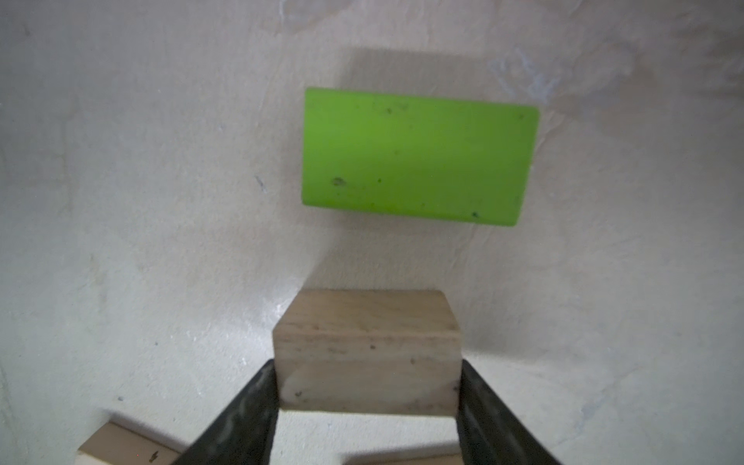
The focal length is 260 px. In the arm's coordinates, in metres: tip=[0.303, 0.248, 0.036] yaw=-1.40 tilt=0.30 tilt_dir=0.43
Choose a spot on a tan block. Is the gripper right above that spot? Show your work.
Tan block: at (366, 326)
Spot straight below the gripper: (365, 378)
Offset right in the image ≈ 0.001 m
Offset up in the image ≈ 0.022 m
Image right, in the arm's axes = (cos(yaw), sin(yaw)) = (cos(-1.40), sin(-1.40)) = (0.170, -0.985)
Image up, in the arm's axes = (-sin(yaw), cos(yaw)) = (0.985, 0.170)
Move = offset right × image right + offset up × image up = 0.001 × (0.170, -0.985) + 0.022 × (0.985, 0.170) = (0.022, 0.003) m
Target = tip + move = (0.303, 0.248) + (0.022, 0.003) = (0.325, 0.251) m
Length of the move = √(0.022² + 0.003²) = 0.022 m
Lined up (within 0.02 m)? 0.022 ≥ 0.02, so no
